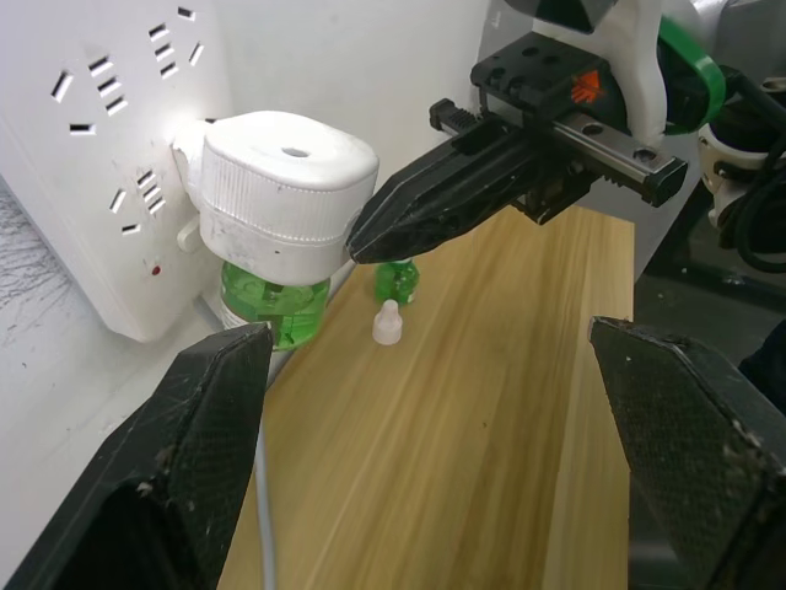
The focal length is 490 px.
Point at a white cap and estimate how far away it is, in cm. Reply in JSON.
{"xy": [388, 325], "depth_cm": 44.0}
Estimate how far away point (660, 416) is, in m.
0.078
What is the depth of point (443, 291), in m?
0.497
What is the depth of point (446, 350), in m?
0.442
